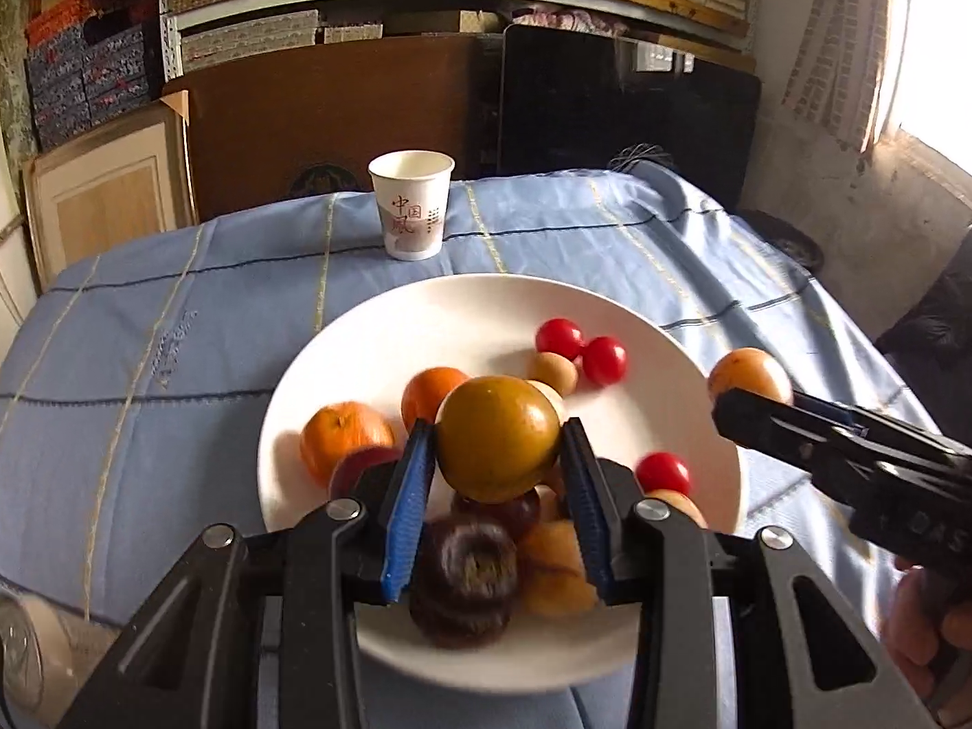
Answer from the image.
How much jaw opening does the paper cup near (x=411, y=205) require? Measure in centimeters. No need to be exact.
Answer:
6 centimeters
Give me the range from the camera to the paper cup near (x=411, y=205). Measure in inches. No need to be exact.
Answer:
13 inches
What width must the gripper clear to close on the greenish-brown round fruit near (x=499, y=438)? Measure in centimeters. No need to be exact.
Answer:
3 centimeters
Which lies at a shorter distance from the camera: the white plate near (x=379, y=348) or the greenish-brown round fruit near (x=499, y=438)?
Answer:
the greenish-brown round fruit
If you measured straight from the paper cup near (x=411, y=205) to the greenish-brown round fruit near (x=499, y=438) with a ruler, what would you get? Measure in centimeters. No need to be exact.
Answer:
27 centimeters
